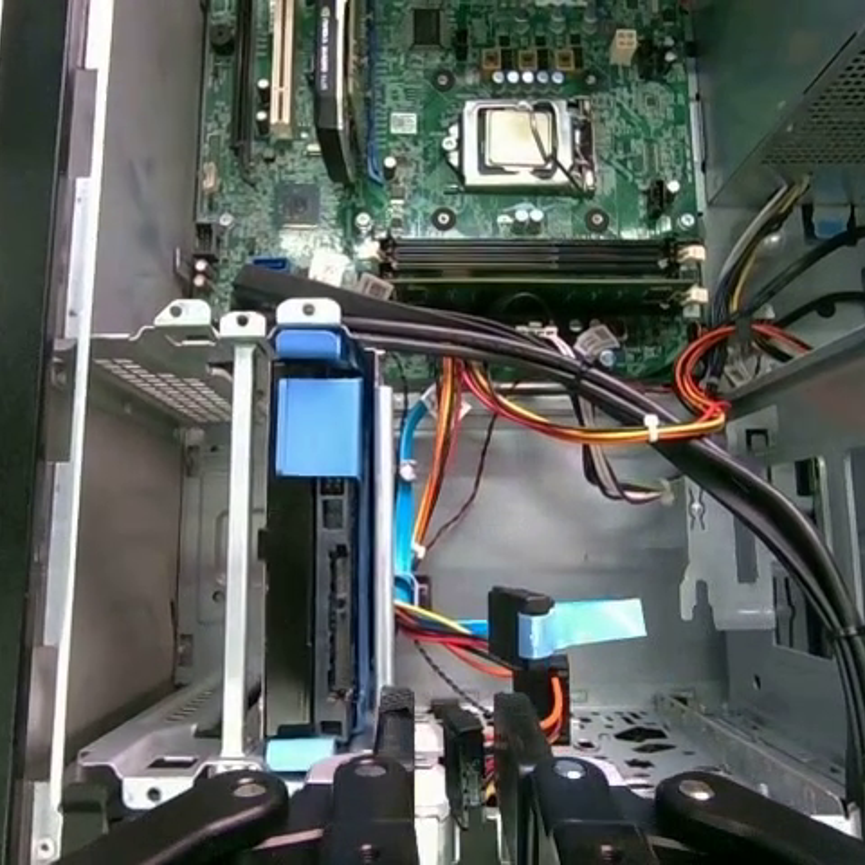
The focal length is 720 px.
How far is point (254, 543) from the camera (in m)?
0.192
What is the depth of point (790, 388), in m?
0.264
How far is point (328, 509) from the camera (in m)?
0.192
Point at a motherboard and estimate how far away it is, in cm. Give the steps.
Pixel: (483, 154)
Edge pixels: (201, 162), (694, 187)
Apparent size = √((694 - 201)² + (187 - 162)²) = 494 px
True size ≈ 24.3 cm
Depth = focal length · true size / apparent size = 720 · 24.3 / 494 = 35.4 cm
